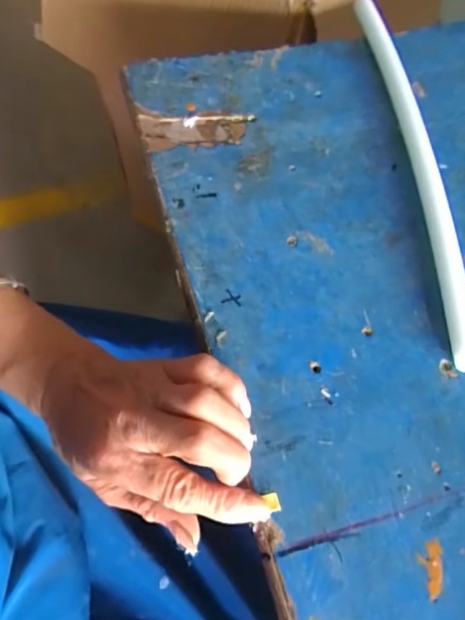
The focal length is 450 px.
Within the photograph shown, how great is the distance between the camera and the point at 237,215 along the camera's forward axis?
292 mm

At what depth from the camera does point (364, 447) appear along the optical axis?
0.787 feet

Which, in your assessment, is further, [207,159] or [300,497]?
[207,159]

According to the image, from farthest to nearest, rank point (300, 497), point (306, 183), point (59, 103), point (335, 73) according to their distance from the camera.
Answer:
point (59, 103) > point (335, 73) > point (306, 183) > point (300, 497)

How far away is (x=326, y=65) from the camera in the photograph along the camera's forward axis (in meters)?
0.35

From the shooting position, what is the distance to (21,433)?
335 millimetres

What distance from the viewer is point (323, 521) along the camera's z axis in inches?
8.84

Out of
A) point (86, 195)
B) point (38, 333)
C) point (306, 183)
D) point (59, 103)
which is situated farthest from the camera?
point (59, 103)

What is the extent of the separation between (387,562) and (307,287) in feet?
0.49

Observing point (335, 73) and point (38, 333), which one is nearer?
point (38, 333)

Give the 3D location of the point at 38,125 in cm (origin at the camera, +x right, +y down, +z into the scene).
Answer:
(-63.0, -60.2, 146.1)

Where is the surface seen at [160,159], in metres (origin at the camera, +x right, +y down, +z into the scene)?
(-0.049, -0.103, 0.304)

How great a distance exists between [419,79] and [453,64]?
3.5cm

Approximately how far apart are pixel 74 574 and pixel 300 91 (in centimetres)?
38.4

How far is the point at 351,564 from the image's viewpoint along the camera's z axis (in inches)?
8.58

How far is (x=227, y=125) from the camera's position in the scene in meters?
0.32

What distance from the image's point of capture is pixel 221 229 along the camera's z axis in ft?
0.94

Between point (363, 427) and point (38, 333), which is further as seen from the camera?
point (38, 333)

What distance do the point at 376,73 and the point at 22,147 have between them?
4.709 ft

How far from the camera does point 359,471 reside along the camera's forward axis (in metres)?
0.23

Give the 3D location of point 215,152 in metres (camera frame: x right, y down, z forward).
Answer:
(-0.012, -0.110, 0.312)

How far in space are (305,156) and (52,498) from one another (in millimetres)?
300

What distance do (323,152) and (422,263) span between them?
10.5 centimetres
